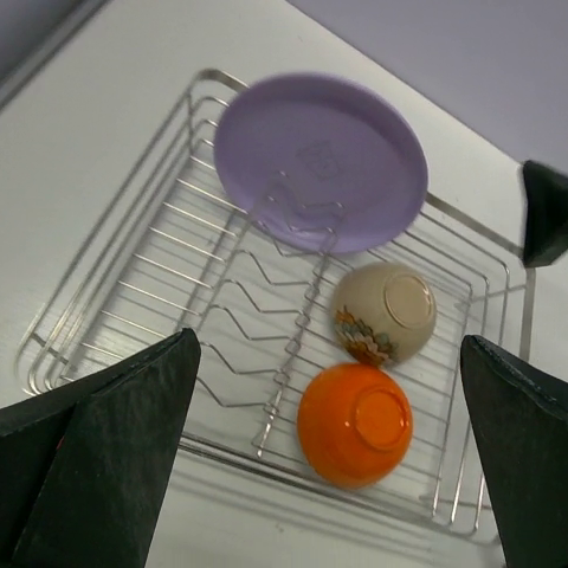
The orange bowl: how wide?
Options: 49 mm | 230 mm | 106 mm
106 mm
Does the plate stretch wider than 90 mm?
Options: No | Yes
Yes
